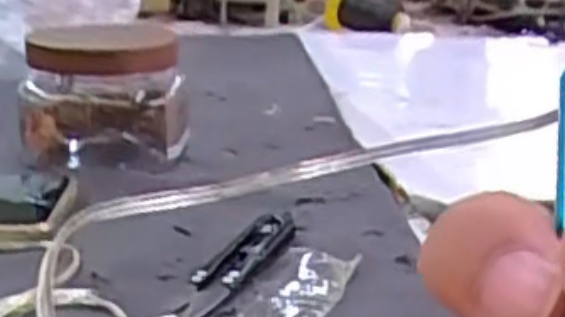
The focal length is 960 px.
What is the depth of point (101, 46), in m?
0.55
